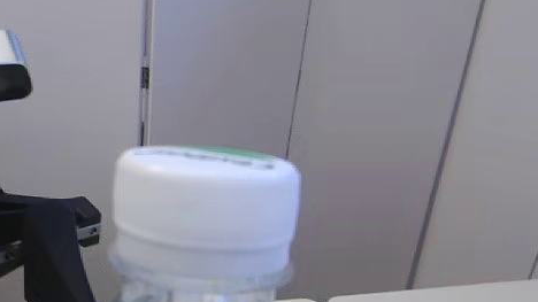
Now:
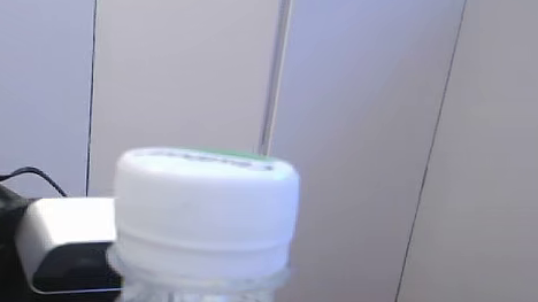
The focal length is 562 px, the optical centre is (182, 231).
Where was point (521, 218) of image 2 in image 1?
[383, 108]
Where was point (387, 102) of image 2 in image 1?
[260, 3]
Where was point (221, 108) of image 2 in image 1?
[99, 15]
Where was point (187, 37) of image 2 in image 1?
out of view
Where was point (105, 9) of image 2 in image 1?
out of view
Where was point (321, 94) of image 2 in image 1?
out of view
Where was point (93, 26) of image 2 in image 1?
out of view
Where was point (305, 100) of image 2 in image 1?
[182, 3]
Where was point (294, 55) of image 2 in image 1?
out of view
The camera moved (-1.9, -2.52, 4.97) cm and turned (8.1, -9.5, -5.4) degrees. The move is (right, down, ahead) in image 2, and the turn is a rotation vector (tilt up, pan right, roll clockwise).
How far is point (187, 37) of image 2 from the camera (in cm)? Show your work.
Same point in image 1: out of view, so can't triangulate
Depth ≈ 119.8 cm
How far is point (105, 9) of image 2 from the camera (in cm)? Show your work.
Same point in image 1: out of view, so can't triangulate
Depth ≈ 117.2 cm
